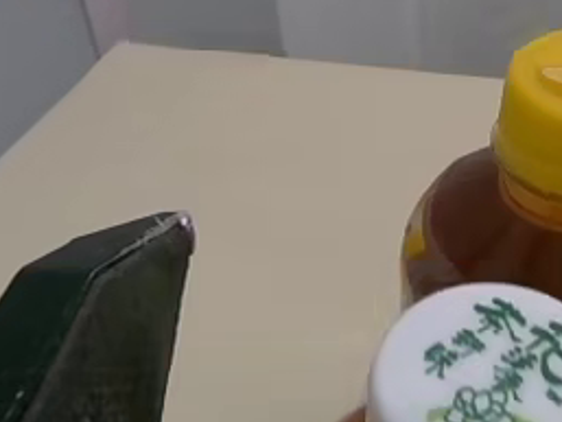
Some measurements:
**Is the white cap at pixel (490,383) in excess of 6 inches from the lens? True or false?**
False

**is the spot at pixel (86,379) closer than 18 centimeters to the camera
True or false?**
True

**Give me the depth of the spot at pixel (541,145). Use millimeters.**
Approximately 128 millimeters

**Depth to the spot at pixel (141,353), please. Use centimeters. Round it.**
Approximately 9 centimeters

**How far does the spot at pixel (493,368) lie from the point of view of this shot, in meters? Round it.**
Approximately 0.08 meters

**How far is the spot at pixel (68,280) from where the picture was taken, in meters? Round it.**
Approximately 0.08 meters

